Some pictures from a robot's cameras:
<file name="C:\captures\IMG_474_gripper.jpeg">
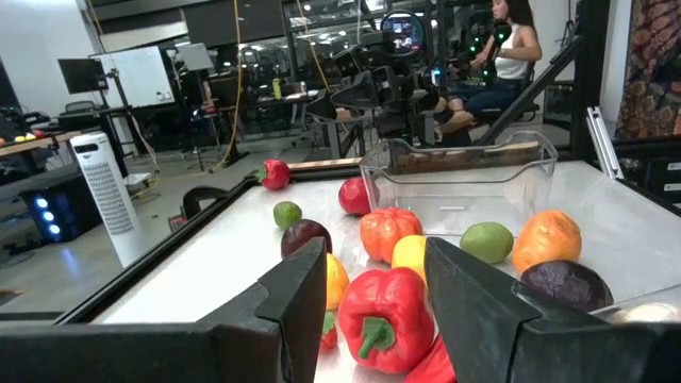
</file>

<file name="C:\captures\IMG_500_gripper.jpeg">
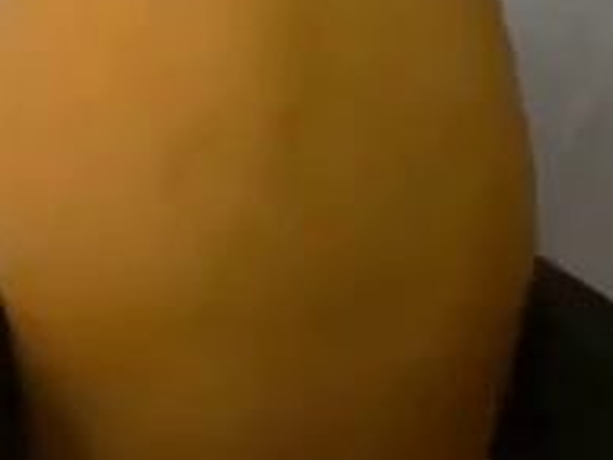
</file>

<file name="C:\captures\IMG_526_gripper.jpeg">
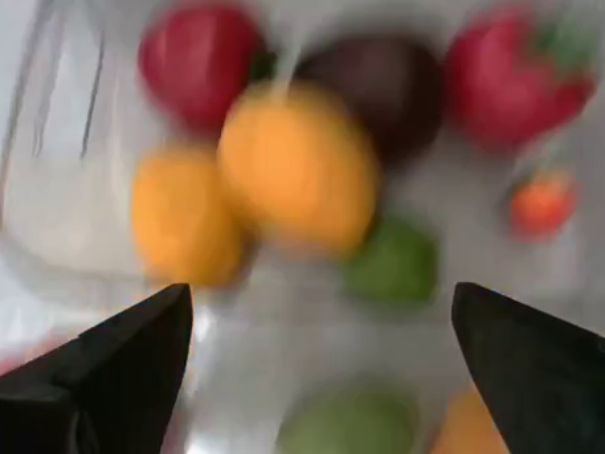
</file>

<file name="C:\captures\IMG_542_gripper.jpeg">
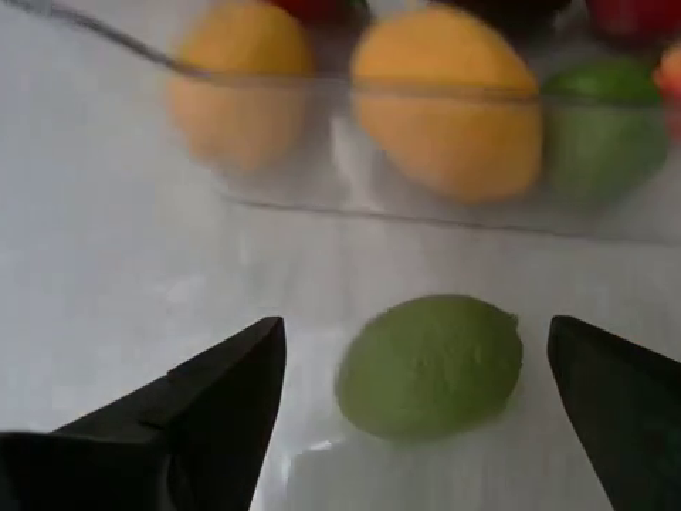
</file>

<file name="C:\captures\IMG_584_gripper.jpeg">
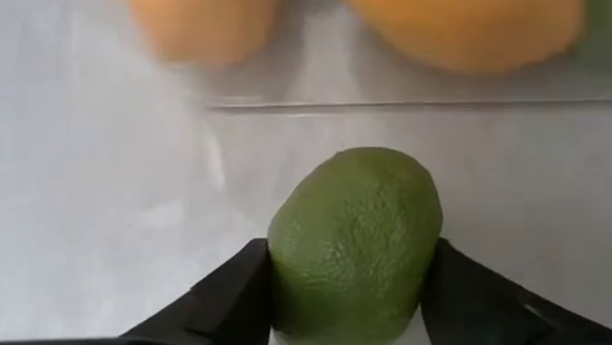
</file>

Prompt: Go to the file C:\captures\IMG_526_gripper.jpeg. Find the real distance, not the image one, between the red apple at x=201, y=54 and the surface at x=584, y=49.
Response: About 0.6 feet

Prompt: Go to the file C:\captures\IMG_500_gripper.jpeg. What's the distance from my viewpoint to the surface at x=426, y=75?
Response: About 0.3 feet

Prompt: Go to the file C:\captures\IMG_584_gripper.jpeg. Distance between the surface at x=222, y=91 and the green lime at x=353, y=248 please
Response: About 0.4 feet

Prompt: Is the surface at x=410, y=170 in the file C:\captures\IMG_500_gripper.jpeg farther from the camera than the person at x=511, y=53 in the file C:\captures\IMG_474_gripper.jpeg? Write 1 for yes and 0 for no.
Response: 0

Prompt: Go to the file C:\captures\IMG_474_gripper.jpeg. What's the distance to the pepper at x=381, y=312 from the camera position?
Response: About 0.9 feet

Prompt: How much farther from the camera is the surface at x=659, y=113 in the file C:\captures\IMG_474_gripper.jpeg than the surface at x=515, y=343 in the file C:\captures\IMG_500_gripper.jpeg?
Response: 8.4 feet

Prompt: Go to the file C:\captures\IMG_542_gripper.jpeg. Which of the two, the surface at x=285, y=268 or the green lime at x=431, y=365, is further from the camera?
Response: The surface at x=285, y=268

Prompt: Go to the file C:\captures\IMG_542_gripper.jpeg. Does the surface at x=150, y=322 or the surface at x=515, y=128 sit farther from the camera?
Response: The surface at x=150, y=322

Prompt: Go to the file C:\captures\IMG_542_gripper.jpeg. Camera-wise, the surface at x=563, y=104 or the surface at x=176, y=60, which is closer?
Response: The surface at x=563, y=104

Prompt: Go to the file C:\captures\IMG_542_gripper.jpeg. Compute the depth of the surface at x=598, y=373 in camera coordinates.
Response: About 0.3 feet

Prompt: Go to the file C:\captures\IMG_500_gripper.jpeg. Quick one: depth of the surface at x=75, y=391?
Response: About 0.3 feet

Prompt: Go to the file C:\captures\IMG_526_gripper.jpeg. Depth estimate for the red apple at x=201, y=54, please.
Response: About 0.6 feet

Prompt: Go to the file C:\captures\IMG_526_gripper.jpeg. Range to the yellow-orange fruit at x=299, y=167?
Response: About 0.6 feet

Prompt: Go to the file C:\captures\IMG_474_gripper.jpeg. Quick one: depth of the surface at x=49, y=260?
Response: About 8.8 feet

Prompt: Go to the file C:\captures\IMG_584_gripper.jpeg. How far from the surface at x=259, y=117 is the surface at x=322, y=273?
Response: About 0.3 feet

